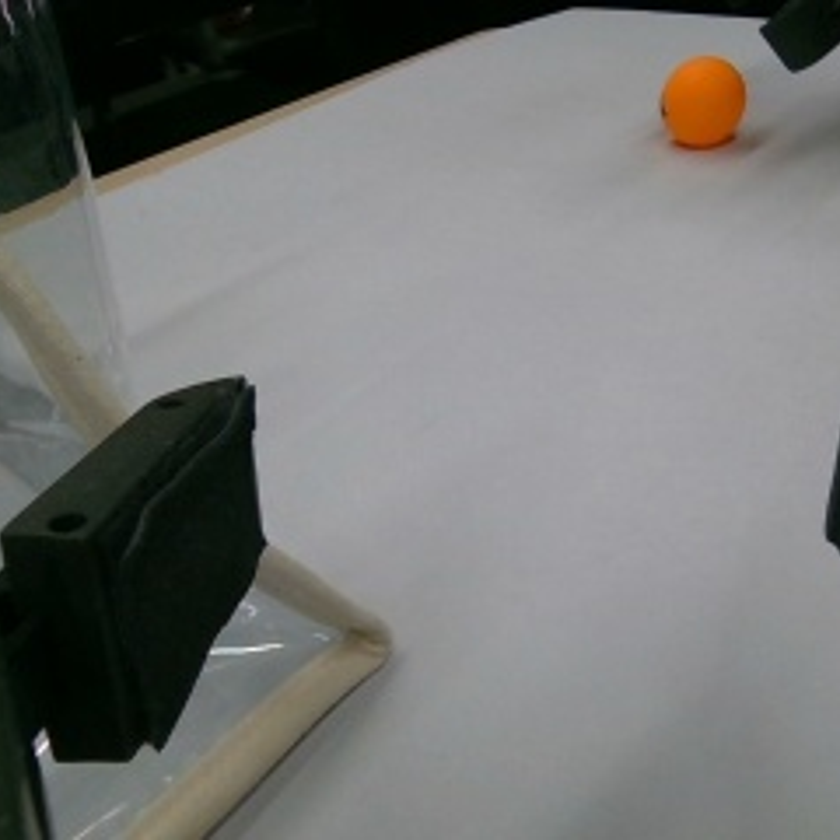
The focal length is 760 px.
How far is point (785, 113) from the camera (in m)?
0.406
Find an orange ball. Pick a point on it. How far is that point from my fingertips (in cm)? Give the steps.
Where the fingertips would meet: pixel (562, 463), depth ~ 11.2 cm
Orange ball: pixel (701, 106), depth ~ 35.3 cm
Forward = object depth - fingertip depth = 35.3 - 11.2 = 24.1 cm
Right of the fingertips ~ 8.8 cm
Down from the fingertips ~ -15.2 cm
Total distance = sqrt(forward**2 + right**2 + down**2) = sqrt(24.1**2 + 8.8**2 + (-15.2)**2) = 29.8 cm
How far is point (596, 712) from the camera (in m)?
0.152
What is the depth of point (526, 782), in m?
0.142
